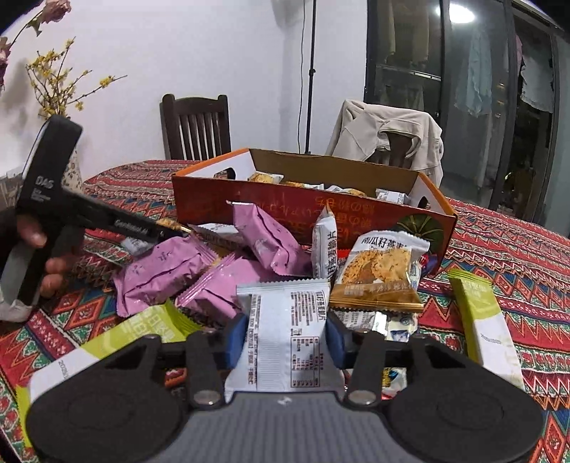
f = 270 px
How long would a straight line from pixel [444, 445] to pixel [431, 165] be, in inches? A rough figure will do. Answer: About 49 inches.
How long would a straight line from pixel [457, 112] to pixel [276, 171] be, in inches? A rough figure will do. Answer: About 84 inches.
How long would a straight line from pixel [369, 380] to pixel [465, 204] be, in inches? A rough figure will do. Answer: About 24 inches.
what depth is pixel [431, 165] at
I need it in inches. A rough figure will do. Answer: About 40 inches.
